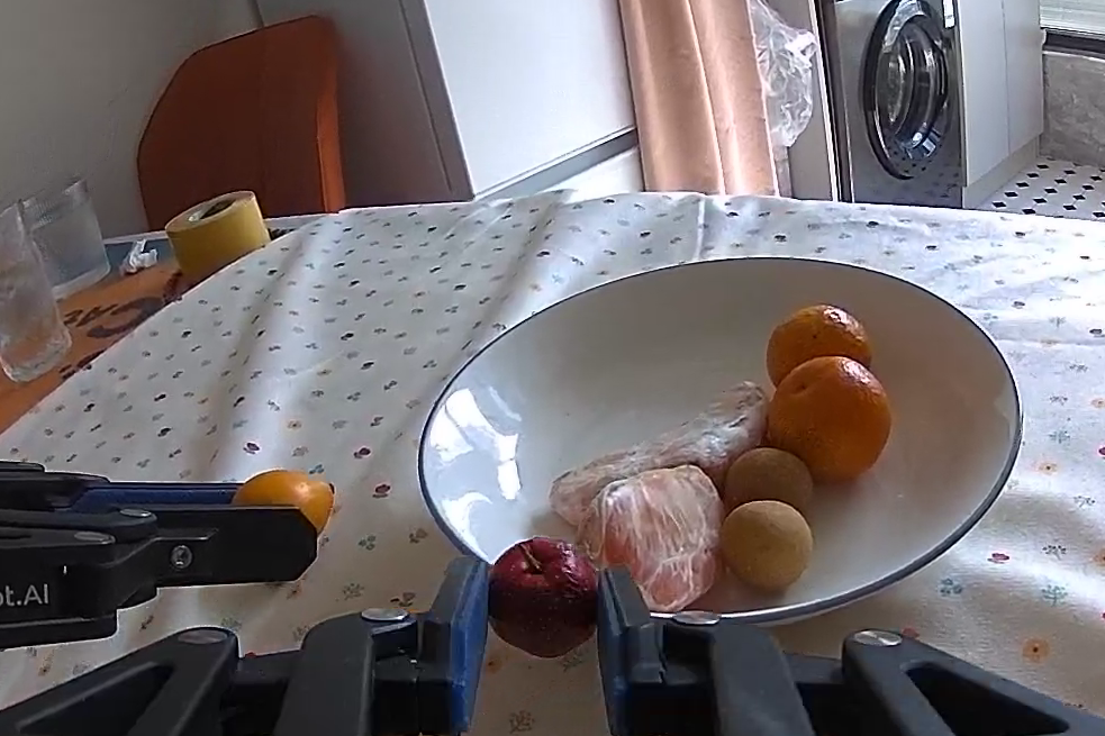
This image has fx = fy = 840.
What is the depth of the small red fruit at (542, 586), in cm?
14.0
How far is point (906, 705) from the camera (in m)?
0.07
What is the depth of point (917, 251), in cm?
42.9
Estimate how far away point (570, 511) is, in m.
0.28
